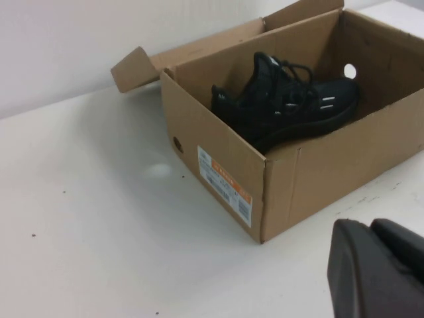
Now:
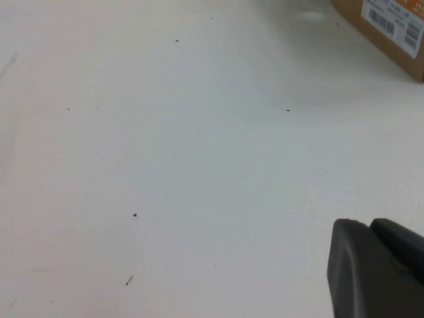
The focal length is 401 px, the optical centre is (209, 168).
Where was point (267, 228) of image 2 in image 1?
out of view
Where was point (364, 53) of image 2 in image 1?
[211, 214]
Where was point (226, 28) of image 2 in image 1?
[83, 204]
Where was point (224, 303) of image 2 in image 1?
out of view
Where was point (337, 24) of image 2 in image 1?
[183, 177]
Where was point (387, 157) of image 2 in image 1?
out of view
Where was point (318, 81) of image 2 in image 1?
[180, 260]
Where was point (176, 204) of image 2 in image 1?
out of view
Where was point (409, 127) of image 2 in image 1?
[260, 302]
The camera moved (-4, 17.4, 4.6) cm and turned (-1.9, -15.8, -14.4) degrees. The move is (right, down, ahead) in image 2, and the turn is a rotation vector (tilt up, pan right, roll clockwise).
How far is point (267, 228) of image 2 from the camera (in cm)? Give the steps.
Match in image 1: out of view, so can't triangulate
Depth by eye ≈ 26.4 cm
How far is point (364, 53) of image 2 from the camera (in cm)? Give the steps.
Match in image 1: (211, 214)
Lens distortion: small
Without the rotation = (211, 214) rotated by (1.9, 15.8, 14.4) degrees = (313, 215)
Parallax in y = 215 - 53 = 162 px
Pixels from centre = 215 - 168 = 47 px
Depth = (focal length * move down - pixels from centre * move ahead) / parallax = (401 * 17.4 - 47 * 4.6) / 162 = (6977.4 - 216.2) / 162 = 6761.2 / 162 = 41.7 cm
